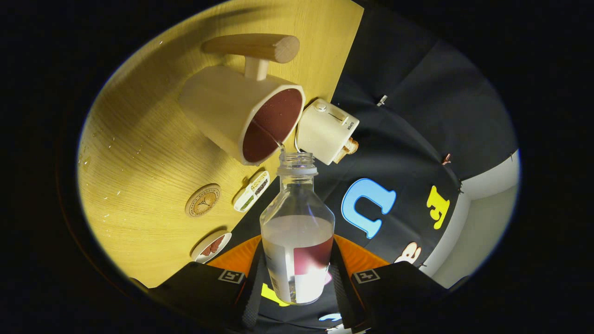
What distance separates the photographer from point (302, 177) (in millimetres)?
108

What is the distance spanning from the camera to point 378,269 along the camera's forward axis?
0.211 feet

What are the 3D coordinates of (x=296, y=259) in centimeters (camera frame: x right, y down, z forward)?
(-0.3, 7.0, 9.3)

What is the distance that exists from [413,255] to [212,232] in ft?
3.784

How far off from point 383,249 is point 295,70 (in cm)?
98.5

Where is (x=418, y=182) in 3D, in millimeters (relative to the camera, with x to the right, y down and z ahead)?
(815, 75, 822)

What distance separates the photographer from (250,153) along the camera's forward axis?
118 millimetres

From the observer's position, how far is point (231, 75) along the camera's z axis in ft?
0.297

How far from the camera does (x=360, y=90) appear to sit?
87.8 cm

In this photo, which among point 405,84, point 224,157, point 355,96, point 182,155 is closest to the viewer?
point 182,155

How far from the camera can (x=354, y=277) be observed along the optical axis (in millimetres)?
63

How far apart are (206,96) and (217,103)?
2.2 cm

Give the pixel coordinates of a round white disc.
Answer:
[211, 247]

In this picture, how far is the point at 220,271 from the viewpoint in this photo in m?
0.062

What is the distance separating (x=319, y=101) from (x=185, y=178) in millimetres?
444

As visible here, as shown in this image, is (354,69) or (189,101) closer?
(189,101)

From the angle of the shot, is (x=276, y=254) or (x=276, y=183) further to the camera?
(x=276, y=183)

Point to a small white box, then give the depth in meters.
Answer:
[326, 131], 0.412 meters

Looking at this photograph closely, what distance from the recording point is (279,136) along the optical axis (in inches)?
5.73

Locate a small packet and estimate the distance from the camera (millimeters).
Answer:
(251,191), 372 millimeters
